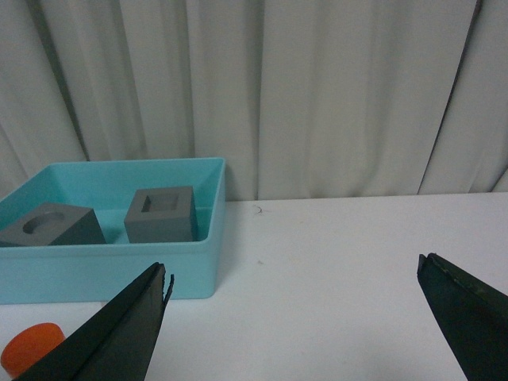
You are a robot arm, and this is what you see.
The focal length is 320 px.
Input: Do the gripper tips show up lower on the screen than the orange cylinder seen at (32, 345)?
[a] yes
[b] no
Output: b
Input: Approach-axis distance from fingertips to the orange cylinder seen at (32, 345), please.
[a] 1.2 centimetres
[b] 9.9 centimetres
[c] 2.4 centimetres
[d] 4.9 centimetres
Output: b
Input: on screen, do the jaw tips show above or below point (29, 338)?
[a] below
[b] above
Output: b
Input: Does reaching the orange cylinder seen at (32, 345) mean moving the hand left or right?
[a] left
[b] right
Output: a
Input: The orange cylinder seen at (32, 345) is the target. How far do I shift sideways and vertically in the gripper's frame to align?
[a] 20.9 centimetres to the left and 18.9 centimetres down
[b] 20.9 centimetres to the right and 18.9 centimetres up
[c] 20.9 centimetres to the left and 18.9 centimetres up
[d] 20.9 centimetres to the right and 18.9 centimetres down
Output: a
